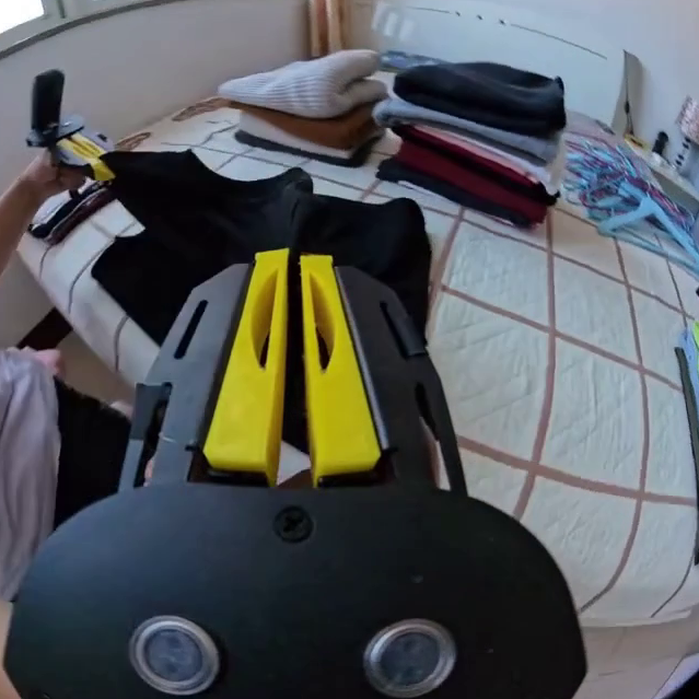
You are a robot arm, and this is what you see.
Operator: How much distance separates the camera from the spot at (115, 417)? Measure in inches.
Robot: 11.6 in
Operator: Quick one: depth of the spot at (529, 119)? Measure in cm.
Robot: 26.8 cm
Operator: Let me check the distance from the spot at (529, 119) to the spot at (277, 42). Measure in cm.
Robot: 139.8 cm
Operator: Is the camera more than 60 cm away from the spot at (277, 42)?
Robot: Yes
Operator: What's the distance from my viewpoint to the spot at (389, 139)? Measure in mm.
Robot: 559 mm
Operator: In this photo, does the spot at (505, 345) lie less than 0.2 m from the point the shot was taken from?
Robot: No
